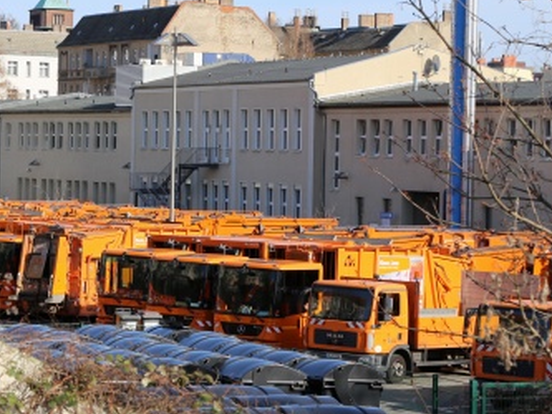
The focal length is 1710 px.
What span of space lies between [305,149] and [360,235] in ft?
85.1

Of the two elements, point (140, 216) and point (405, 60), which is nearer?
point (140, 216)

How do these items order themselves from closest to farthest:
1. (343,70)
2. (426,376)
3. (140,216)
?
(426,376) → (140,216) → (343,70)

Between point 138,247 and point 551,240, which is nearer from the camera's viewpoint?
point 551,240

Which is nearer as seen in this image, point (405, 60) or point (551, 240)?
point (551, 240)

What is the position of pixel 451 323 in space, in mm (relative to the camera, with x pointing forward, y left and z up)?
(35497, -3631, -2417)

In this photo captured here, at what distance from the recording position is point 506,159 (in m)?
10.1

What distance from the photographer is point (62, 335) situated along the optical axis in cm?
1274

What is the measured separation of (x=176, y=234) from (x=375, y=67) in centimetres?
2813

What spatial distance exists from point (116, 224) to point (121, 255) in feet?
18.4

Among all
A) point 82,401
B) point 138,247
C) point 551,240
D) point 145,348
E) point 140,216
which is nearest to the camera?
point 551,240

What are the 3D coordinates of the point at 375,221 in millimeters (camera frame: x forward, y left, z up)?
(63523, -3682, -522)

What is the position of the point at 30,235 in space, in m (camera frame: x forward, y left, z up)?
(44.00, 6.33, -0.75)

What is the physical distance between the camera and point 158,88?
256ft

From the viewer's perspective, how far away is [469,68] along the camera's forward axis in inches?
367

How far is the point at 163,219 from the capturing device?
5007cm

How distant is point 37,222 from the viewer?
46190 mm

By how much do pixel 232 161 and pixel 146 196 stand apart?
6.41 meters

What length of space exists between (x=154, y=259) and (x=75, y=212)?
51.7 feet

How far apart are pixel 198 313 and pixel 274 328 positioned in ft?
7.67

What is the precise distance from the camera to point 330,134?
219ft

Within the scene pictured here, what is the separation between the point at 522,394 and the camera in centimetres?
2121

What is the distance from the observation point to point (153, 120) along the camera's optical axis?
78.9 meters
